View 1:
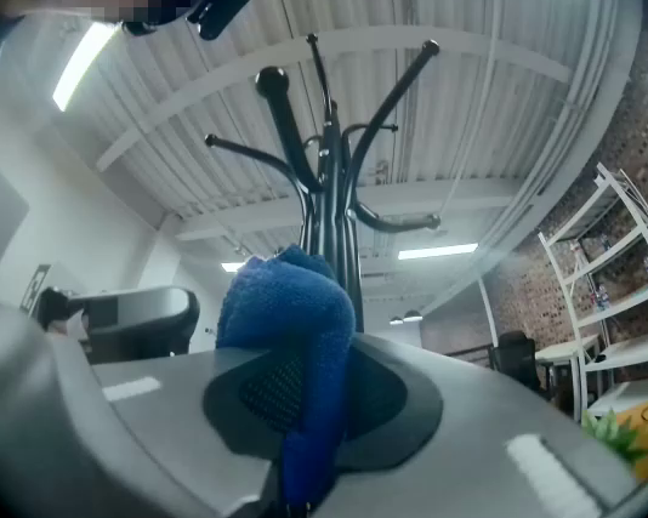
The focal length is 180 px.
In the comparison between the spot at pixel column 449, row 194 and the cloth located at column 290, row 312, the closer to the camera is the cloth located at column 290, row 312.
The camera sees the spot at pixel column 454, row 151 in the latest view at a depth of 5 feet.
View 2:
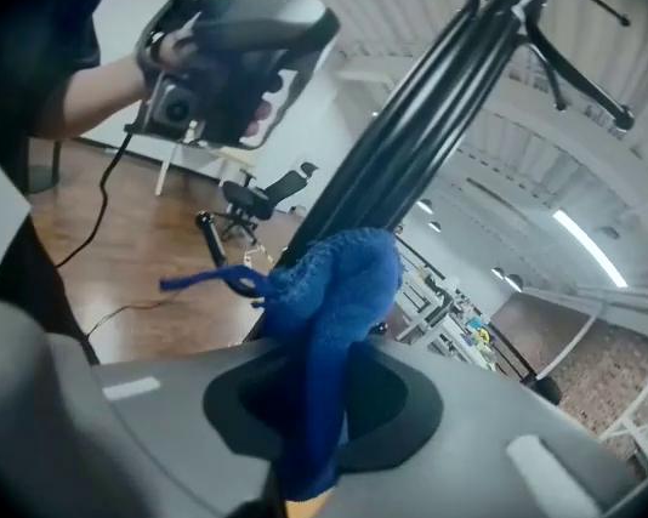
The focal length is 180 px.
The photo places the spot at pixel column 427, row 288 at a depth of 7 feet.
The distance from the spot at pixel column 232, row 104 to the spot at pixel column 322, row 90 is 11 feet.
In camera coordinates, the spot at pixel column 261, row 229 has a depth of 8 feet.
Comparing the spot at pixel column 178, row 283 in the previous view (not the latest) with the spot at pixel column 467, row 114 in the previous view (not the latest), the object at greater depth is the spot at pixel column 178, row 283 in the previous view (not the latest).
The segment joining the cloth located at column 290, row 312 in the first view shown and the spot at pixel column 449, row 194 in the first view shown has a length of 7 feet.
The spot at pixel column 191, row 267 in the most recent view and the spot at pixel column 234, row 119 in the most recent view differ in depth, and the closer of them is the spot at pixel column 234, row 119 in the most recent view.
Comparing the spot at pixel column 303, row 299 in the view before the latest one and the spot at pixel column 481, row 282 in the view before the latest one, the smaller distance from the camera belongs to the spot at pixel column 303, row 299 in the view before the latest one.
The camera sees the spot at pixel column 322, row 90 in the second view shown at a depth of 8 feet.
